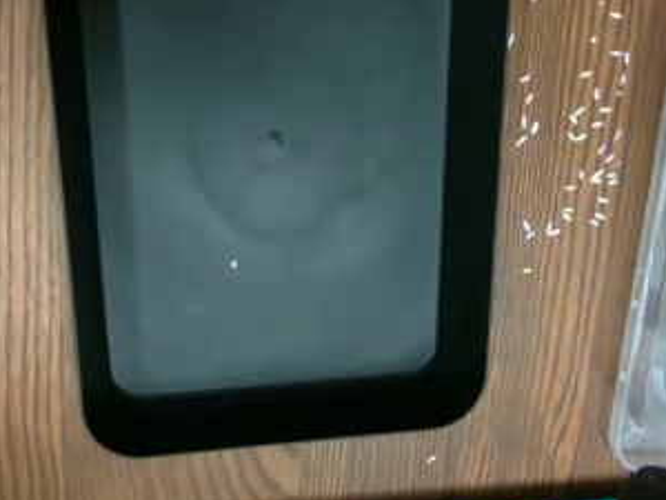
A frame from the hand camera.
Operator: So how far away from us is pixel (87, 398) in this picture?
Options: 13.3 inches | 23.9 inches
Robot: 13.3 inches
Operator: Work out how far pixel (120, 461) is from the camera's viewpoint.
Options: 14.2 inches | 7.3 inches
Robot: 14.2 inches
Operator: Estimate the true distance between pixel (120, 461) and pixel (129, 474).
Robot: 0.4 inches
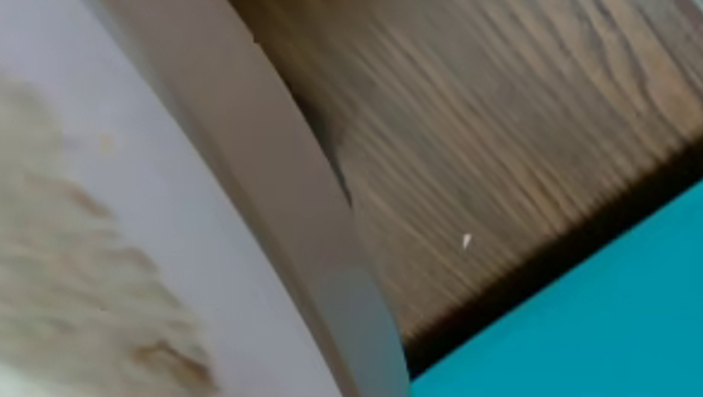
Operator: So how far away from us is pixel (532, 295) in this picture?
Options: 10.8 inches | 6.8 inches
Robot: 10.8 inches
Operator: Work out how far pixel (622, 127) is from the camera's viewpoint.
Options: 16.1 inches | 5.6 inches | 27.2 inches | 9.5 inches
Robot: 9.5 inches
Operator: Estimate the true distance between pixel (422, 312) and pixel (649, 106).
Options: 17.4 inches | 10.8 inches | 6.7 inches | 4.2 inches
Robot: 4.2 inches
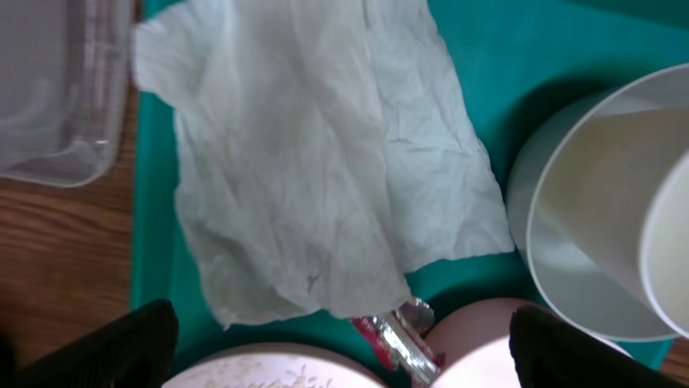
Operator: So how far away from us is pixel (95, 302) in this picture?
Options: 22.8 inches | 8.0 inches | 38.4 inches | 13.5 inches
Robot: 8.0 inches
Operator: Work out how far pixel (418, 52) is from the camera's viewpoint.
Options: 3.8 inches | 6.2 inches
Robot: 6.2 inches
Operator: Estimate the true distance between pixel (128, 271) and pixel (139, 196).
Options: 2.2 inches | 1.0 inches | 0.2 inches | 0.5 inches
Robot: 2.2 inches
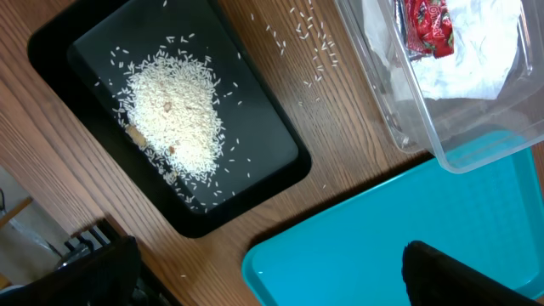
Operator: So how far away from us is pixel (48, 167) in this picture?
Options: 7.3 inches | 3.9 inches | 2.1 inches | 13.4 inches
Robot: 13.4 inches
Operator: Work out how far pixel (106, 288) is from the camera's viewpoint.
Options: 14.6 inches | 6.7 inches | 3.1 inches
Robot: 3.1 inches
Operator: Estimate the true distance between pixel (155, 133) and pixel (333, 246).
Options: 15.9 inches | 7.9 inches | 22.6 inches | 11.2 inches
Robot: 11.2 inches
